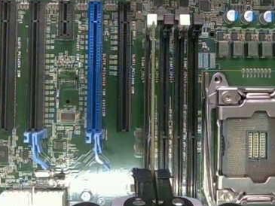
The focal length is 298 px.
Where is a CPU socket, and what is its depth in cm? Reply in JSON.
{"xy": [258, 144], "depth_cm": 21.2}
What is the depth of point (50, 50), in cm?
21.3
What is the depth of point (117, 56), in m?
0.212
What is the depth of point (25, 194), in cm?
20.2
